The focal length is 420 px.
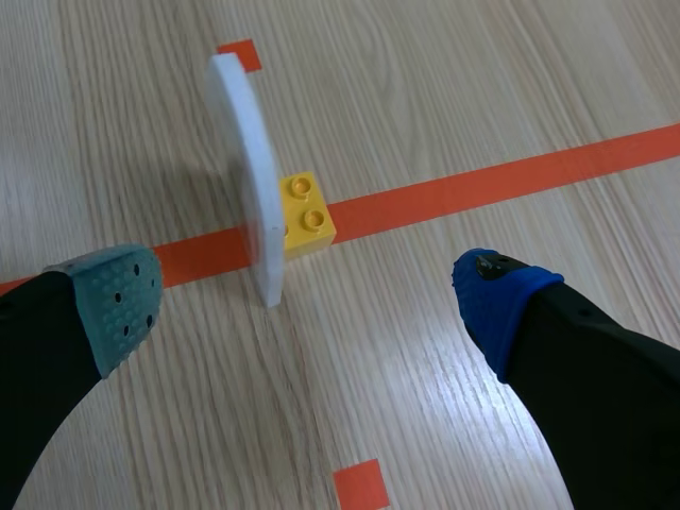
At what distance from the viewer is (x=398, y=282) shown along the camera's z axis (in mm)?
203

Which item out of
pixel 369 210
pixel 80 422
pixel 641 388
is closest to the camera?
pixel 641 388

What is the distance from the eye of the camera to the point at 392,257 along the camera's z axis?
20.6 centimetres

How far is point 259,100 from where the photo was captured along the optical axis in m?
0.218

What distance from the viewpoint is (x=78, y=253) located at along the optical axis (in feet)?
0.604

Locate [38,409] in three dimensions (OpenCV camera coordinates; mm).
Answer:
(-60, 31, 80)

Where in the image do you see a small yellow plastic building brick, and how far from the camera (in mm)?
(303, 215), 184 mm

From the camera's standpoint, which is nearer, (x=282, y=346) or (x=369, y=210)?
(x=282, y=346)

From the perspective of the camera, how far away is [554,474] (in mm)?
190

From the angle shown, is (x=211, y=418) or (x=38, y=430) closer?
(x=38, y=430)

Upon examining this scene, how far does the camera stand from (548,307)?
0.084 metres

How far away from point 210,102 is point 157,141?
34 millimetres

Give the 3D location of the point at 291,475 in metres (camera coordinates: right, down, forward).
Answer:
(-0.023, 0.094, 0.174)

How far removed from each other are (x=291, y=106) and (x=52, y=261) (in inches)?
5.33

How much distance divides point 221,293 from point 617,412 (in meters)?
0.159

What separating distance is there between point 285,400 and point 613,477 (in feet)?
0.446

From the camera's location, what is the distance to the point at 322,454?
17.8 cm

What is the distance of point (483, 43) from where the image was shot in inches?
9.94
